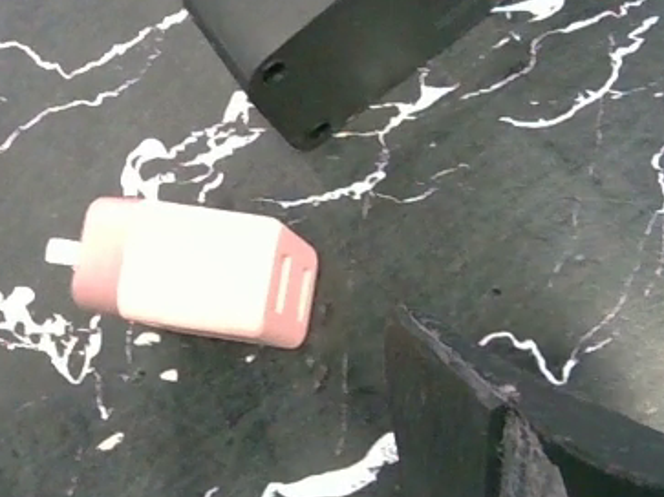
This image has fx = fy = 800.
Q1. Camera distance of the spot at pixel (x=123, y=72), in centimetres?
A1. 22.6 centimetres

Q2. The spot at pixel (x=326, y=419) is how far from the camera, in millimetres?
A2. 193 millimetres

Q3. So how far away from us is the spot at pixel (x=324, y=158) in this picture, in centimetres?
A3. 20.6 centimetres

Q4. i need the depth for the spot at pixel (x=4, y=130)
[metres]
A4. 0.233 metres

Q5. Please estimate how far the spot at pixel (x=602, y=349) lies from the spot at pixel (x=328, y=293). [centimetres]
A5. 6.2 centimetres

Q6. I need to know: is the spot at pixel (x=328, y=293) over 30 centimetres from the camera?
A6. No

